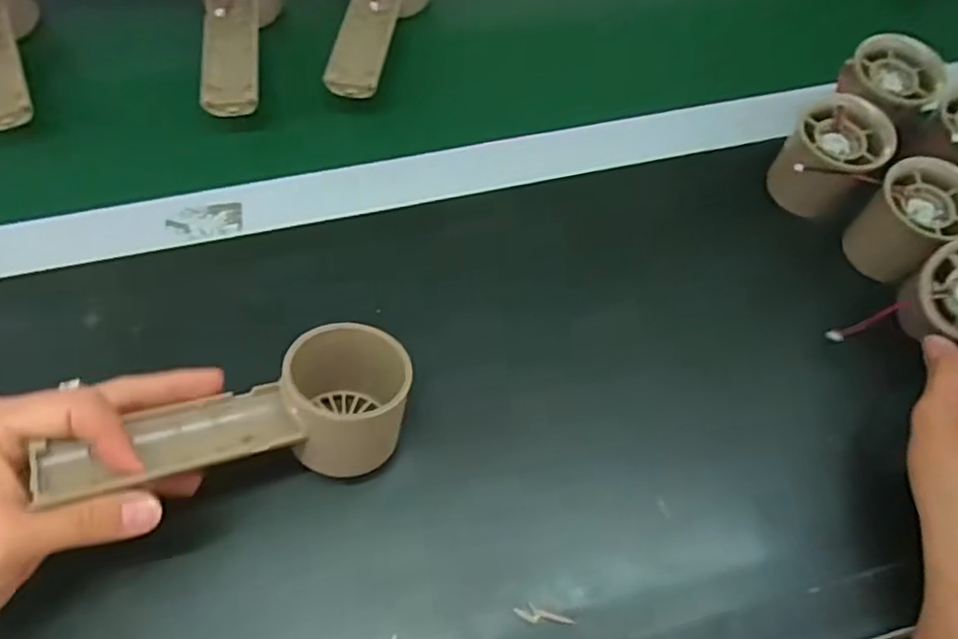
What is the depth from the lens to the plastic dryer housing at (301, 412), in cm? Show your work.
Edges: (29, 446), (406, 409)
Real size parallel to the image plane ≈ 17.4 cm
Size in the image = √((406 − 29)² + (446 − 409)²) = 379 px
Focal length ≈ 650 px
Distance = focal length × real size ÷ size in the image = 650 × 17.4 ÷ 379 = 29.8 cm
